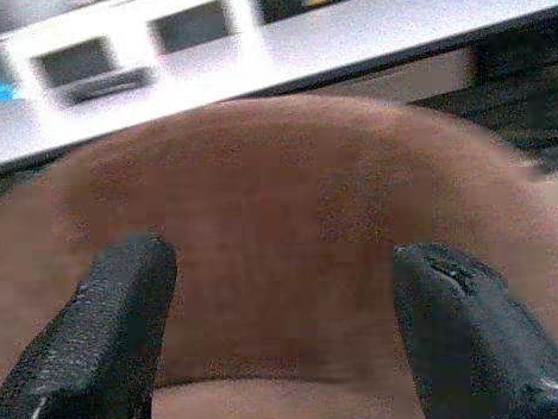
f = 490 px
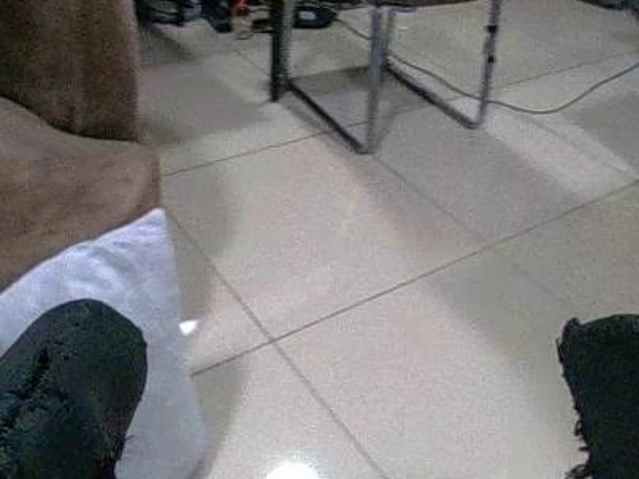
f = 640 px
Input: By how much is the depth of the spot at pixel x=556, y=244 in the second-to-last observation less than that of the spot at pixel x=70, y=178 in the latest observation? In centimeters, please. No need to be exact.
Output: 38 centimetres
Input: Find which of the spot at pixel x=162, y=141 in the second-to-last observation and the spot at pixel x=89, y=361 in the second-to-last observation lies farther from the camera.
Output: the spot at pixel x=162, y=141 in the second-to-last observation
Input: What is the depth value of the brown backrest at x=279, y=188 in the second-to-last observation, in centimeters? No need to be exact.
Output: 61 centimetres
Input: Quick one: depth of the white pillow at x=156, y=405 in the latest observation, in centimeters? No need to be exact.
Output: 74 centimetres
